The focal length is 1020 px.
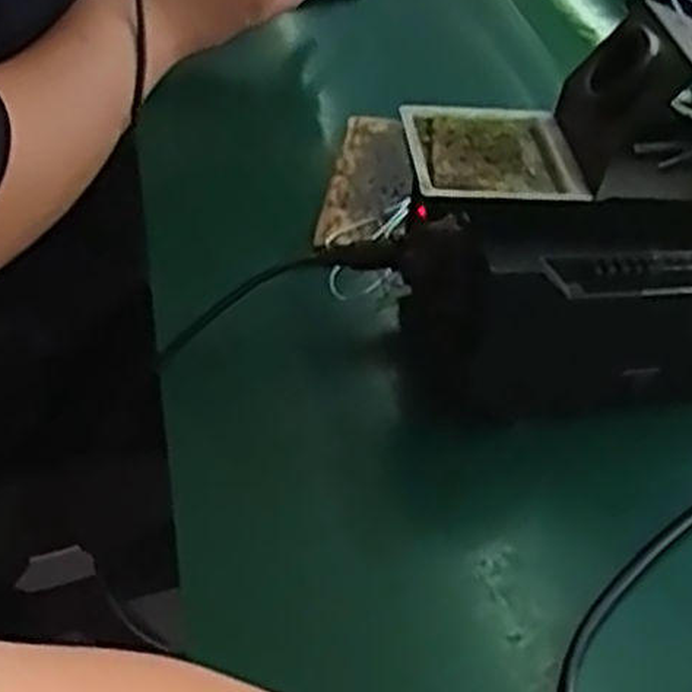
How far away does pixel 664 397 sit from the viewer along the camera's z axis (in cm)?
46.4

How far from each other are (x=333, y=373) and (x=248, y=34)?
14.12 inches

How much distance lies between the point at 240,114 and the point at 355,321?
9.68 inches

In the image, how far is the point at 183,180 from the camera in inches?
27.76

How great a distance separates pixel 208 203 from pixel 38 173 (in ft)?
0.556

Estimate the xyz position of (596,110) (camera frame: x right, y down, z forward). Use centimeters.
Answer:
(10.2, -9.6, 40.7)

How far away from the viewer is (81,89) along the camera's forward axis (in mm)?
579

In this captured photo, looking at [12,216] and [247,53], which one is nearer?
[12,216]

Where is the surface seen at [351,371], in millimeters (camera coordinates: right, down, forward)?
(3, 12, 502)

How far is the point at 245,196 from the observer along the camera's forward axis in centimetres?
72.6

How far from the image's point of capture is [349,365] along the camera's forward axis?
50.3cm

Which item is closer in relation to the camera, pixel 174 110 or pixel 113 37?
pixel 113 37

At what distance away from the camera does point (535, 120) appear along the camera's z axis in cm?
45.1

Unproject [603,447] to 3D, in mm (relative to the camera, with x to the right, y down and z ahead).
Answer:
(114, 45, 447)

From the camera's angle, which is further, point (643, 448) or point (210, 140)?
point (210, 140)

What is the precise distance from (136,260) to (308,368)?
0.943 feet

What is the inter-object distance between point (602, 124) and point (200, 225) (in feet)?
1.253

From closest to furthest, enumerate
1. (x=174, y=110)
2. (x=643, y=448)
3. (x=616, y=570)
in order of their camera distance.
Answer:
(x=616, y=570)
(x=643, y=448)
(x=174, y=110)

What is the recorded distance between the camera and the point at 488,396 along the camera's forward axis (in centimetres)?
45.5

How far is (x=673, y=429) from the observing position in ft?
1.489

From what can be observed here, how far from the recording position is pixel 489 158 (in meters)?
0.426

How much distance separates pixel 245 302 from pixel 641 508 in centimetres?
20.4

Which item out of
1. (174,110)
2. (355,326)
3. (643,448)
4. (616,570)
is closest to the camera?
(616,570)
